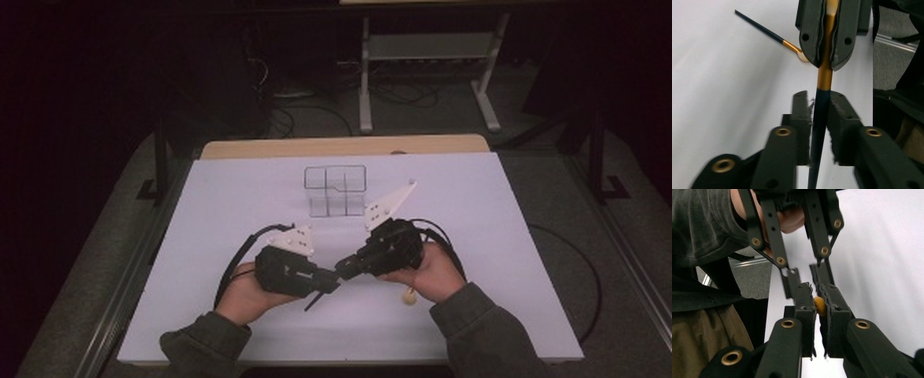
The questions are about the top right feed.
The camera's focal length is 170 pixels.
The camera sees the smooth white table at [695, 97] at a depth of 212 mm.
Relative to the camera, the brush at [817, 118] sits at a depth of 92 mm.
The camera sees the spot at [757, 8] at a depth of 307 mm.
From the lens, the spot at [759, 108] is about 216 mm away.
